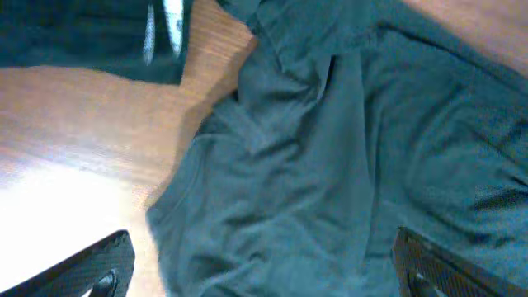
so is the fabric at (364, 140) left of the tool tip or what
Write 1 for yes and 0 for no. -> 0
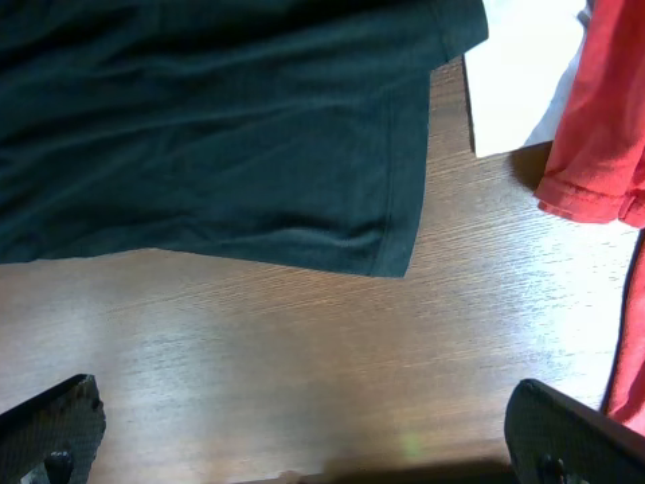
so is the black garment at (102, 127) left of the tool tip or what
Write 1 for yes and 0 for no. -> 1
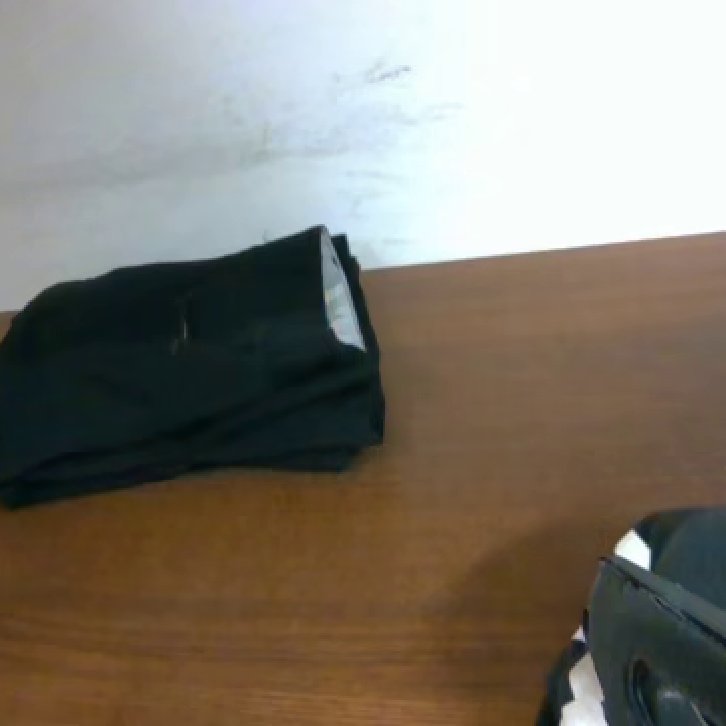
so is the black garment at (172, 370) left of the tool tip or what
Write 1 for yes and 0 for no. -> 1
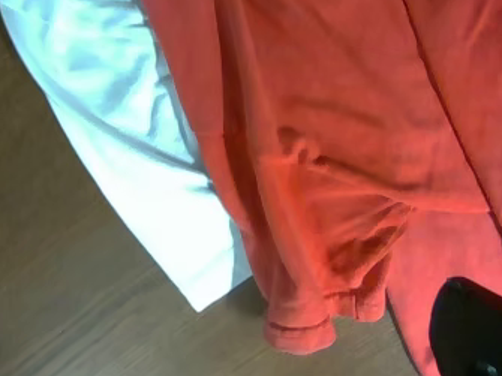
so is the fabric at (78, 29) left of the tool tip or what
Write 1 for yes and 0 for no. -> 1
